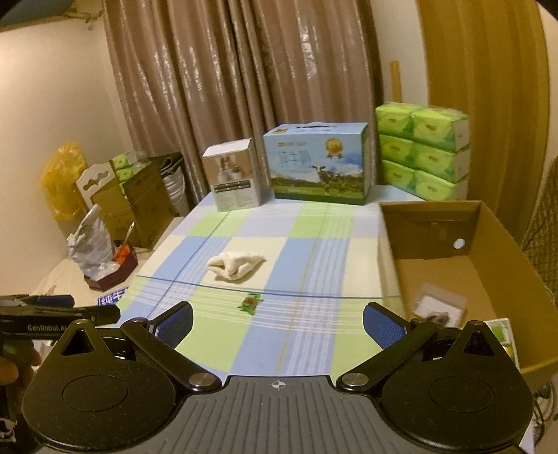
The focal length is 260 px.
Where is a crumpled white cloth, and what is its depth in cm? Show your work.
Position in the image: (235, 265)
Edge pixels: (206, 264), (254, 269)
Size in the image = √((254 − 206)² + (269 − 264)²) = 48 px
Actual size ≈ 9.9 cm
Distance = focal length × actual size ÷ size in the image = 260 × 9.9 ÷ 48 = 53.6 cm
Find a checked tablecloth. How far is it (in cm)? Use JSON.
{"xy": [307, 227], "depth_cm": 63.6}
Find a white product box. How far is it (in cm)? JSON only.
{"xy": [234, 180], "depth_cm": 71.6}
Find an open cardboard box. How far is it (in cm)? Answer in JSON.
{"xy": [464, 262], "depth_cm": 42.8}
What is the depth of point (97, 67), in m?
1.328
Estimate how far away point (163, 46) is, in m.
1.224
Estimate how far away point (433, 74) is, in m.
0.513
